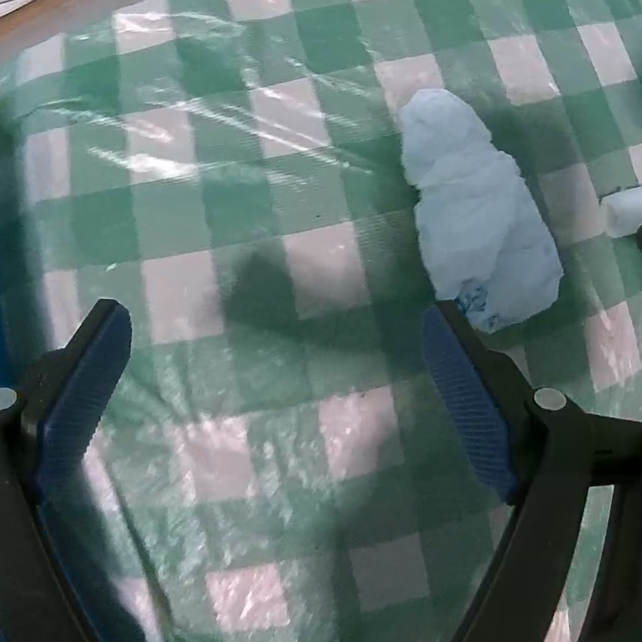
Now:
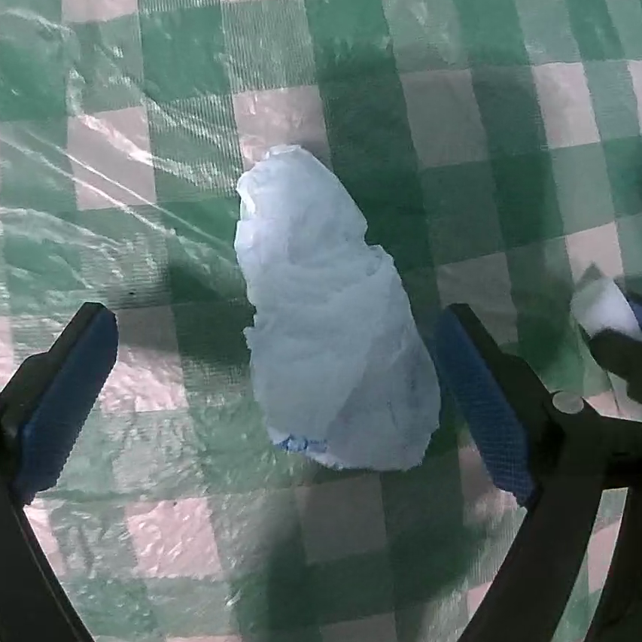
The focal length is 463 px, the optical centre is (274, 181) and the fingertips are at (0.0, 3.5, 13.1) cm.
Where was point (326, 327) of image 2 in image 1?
[483, 190]
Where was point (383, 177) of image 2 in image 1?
[487, 114]
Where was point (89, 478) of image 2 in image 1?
[282, 382]
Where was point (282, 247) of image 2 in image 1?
[442, 145]
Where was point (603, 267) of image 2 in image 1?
out of view
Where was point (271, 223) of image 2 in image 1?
[431, 131]
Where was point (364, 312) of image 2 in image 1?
[504, 181]
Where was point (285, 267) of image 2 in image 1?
[447, 158]
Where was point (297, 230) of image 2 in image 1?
[450, 133]
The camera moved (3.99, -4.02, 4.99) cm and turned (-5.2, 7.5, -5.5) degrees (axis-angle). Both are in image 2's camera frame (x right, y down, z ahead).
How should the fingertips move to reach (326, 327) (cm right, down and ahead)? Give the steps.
In image 1: (483, 190)
Lens distortion: large, but it has little effect on this depth
Corrected for the turn = (483, 190) rotated by (5.2, -7.5, 5.5) degrees = (414, 165)
Shift in y = 165 - 327 = -162 px
Pixels from centre = 165 - 181 = -16 px
Depth = (focal length · move down - pixels from centre · move ahead) / shift = (463 · (-4.02) - (-16) · 4.99) / (-162) = (-1861.26 - (-79.84)) / (-162) = -1781.42 / (-162) = 11.0 cm
Right of the camera = (x - centre x) · depth / focal length = (326 - 274) · 11.0 / 463 = 1.2 cm
Down from the camera = (y - centre y) · depth / focal length = (327 - 181) · 11.0 / 463 = 3.5 cm
Offset = (right, down, depth) - fingertips = (1.2, 3.5, 11.0) - (0.0, 3.5, 13.1) = (1.2, 0.0, -2.1) cm
If I closed now, would that point be between the fingertips? yes
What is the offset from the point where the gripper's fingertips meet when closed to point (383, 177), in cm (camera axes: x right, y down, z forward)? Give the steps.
In image 1: (487, 114)
Lens distortion: large, but it has little effect on this depth
Corrected for the turn = (487, 114) rotated by (5.2, -7.5, 5.5) degrees = (427, 92)
Shift in y = 92 - 177 = -85 px
Pixels from centre = 92 - 181 = -89 px
Depth = (focal length · move down - pixels from centre · move ahead) / shift = (463 · (-4.02) - (-89) · 4.99) / (-85) = (-1861.26 - (-444.11)) / (-85) = -1417.15 / (-85) = 16.7 cm
Right of the camera = (x - centre x) · depth / focal length = (383 - 274) · 16.7 / 463 = 3.9 cm
Down from the camera = (y - centre y) · depth / focal length = (177 - 181) · 16.7 / 463 = -0.1 cm
Offset = (right, down, depth) - fingertips = (3.9, -0.1, 16.7) - (0.0, 3.5, 13.1) = (3.9, -3.6, 3.6) cm
If I closed now, would that point be between the fingertips? no
